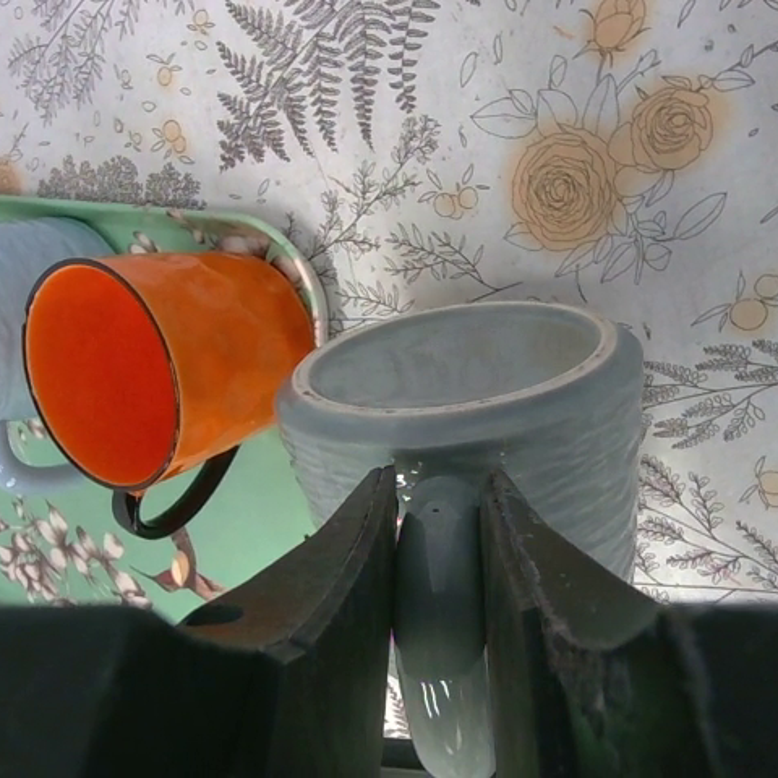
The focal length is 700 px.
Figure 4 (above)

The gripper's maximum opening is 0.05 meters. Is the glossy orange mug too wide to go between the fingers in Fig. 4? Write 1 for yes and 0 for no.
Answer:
1
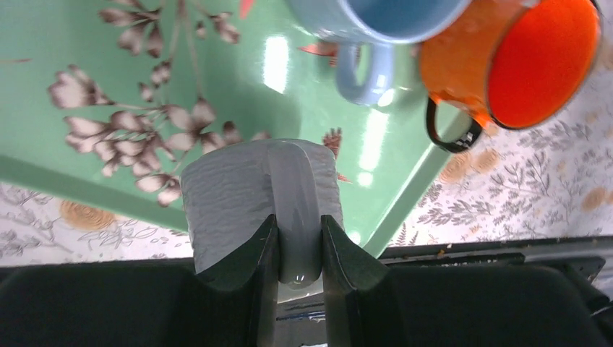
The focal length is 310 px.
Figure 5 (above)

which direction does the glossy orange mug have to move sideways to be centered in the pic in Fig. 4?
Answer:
right
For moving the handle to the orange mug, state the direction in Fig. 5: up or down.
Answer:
up
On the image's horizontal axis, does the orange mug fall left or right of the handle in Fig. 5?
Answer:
right
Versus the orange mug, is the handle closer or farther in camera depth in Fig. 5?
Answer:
closer
